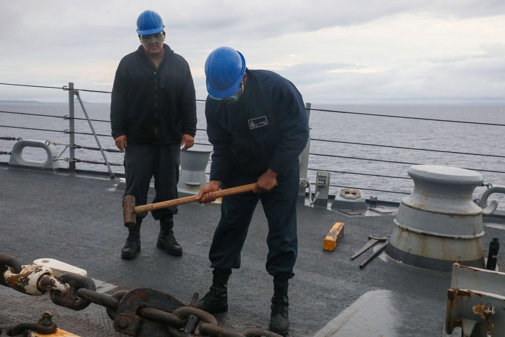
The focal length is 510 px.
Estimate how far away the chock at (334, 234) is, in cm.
456.2
